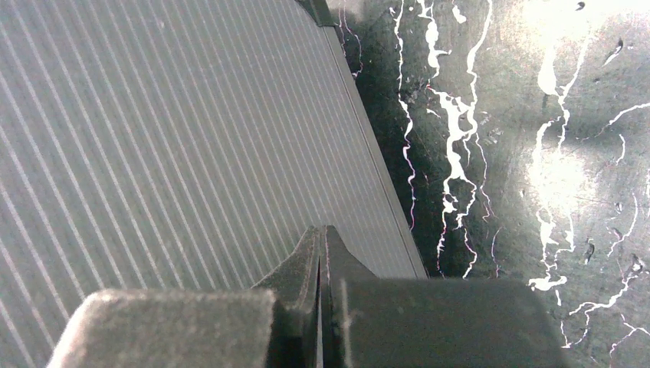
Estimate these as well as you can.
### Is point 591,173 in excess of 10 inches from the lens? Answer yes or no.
no

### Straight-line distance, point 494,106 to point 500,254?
4 inches

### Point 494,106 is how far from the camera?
8 inches

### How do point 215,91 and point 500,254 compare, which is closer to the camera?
point 215,91

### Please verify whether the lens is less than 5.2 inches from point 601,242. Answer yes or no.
no

